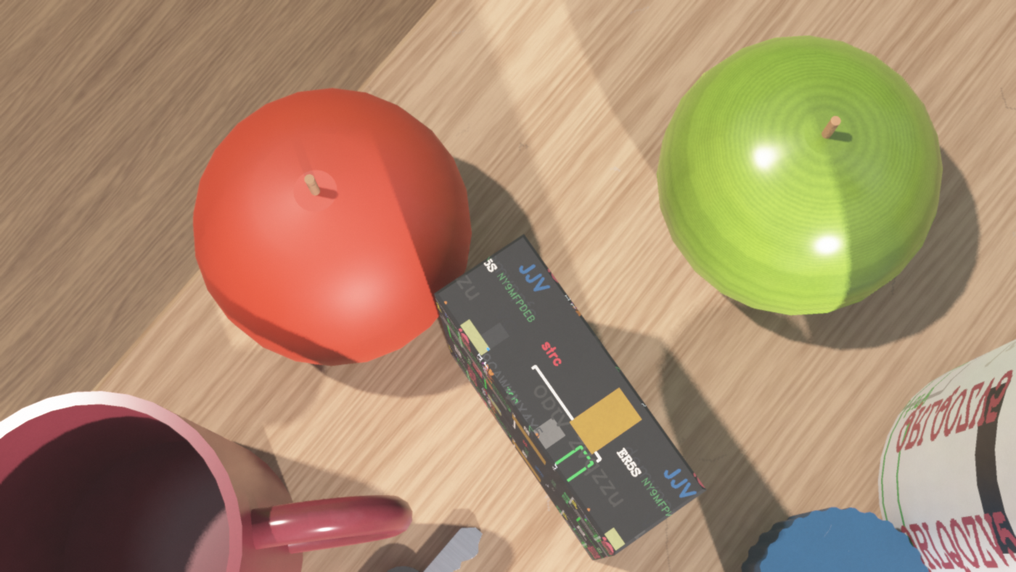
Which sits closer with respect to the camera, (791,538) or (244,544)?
(244,544)

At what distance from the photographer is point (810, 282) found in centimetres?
35.0

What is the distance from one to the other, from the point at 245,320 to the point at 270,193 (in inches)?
1.46

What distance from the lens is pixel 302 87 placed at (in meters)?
1.07

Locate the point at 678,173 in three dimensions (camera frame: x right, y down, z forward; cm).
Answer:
(4.7, -3.1, 35.9)

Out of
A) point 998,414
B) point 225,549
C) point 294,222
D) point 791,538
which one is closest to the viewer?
point 998,414

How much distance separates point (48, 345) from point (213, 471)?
2.542 feet

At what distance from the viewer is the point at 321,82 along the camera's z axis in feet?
3.51

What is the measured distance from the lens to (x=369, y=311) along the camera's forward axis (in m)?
0.34

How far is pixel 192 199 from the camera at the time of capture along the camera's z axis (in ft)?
3.44

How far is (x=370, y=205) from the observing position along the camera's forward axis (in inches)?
13.32

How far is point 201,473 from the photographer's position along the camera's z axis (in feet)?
1.28

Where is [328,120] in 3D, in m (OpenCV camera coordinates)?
(-0.048, -0.044, 0.347)

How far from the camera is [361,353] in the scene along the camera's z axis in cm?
35.8

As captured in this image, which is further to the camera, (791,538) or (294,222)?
(791,538)

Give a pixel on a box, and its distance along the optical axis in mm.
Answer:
(563, 401), 309 mm

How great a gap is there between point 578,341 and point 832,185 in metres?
0.08
